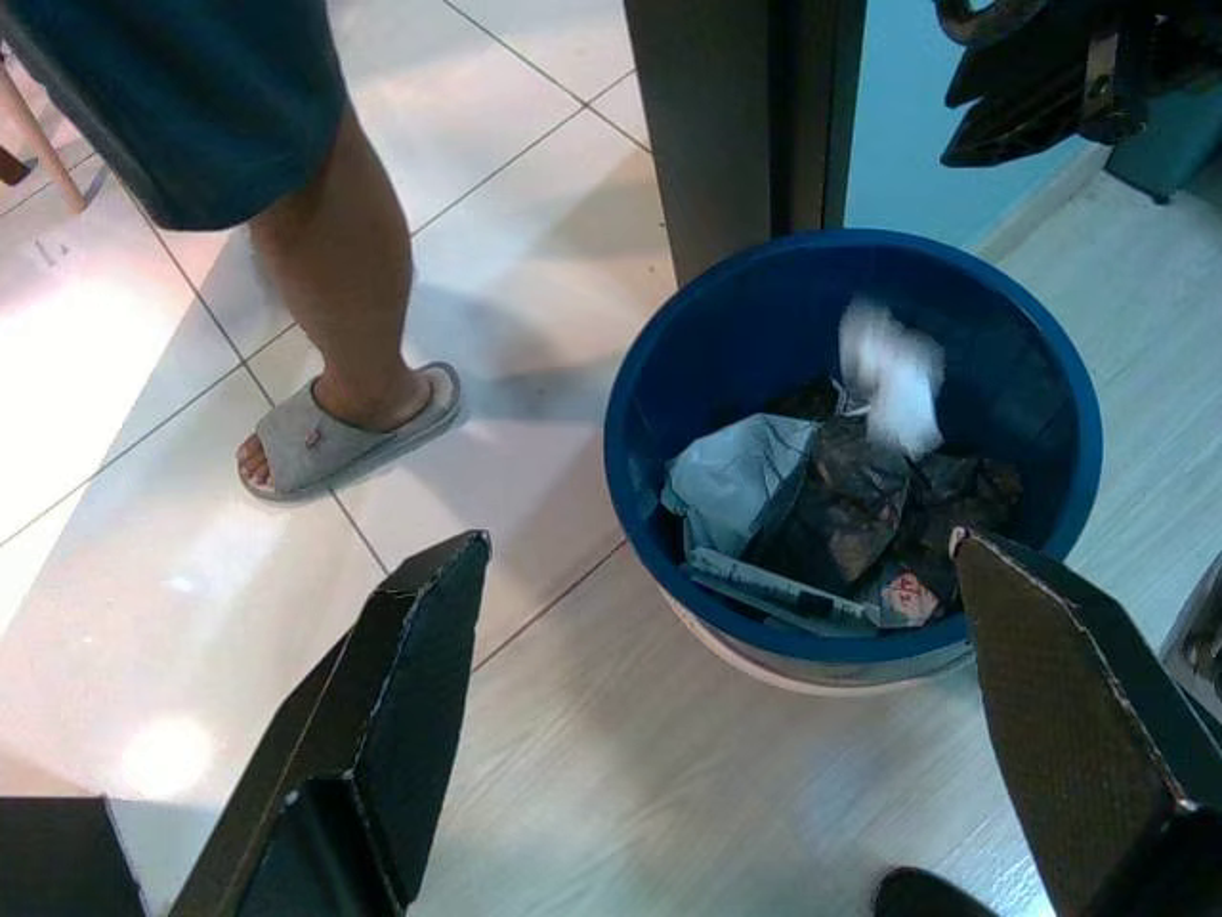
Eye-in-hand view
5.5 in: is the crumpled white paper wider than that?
no
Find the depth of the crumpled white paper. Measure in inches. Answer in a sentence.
Its depth is about 22.7 in.
